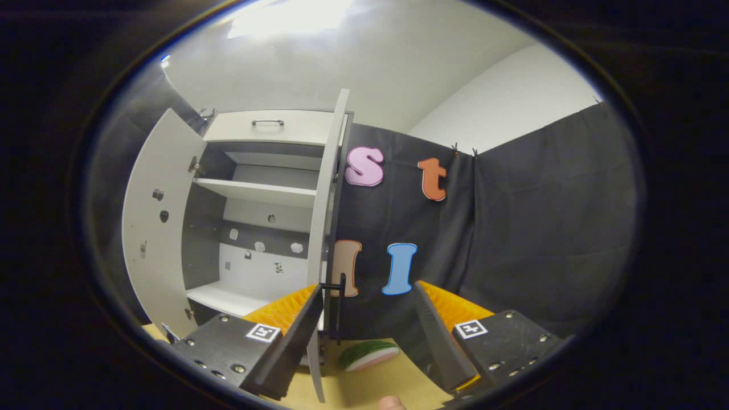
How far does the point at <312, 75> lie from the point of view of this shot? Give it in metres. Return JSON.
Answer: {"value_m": 1.216}
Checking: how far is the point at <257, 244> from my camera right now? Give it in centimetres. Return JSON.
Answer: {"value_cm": 67.6}
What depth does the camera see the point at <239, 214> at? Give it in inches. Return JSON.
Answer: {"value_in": 26.0}
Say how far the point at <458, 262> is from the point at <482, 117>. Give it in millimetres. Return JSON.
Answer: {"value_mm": 1153}
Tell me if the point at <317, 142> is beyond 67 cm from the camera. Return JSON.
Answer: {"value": false}
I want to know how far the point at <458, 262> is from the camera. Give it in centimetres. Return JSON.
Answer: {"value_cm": 85.1}
